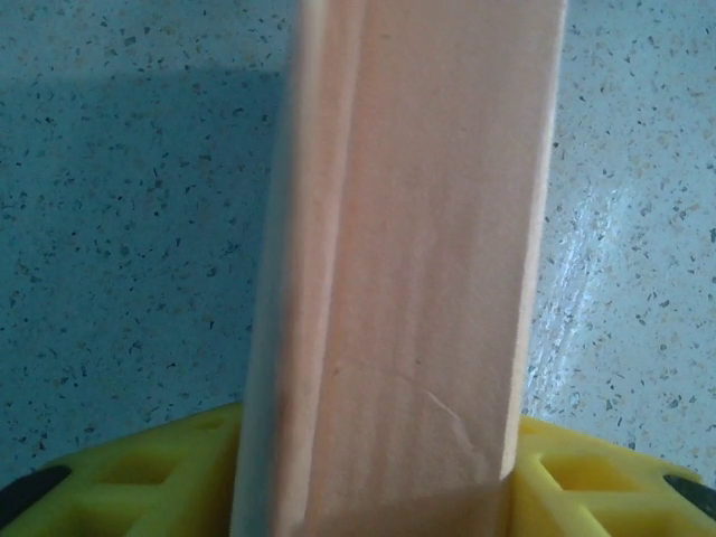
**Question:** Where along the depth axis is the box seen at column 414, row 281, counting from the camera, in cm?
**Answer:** Roughly 6.5 cm

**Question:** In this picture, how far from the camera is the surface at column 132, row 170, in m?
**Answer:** Roughly 0.169 m

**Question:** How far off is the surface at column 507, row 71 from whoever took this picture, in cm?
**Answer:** Roughly 6.8 cm

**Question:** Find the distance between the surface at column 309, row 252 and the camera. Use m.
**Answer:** Roughly 0.063 m

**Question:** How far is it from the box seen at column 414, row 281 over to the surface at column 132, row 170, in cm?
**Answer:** Roughly 14.8 cm

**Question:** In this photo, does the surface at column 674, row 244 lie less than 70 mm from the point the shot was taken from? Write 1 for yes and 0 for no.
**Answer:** 0

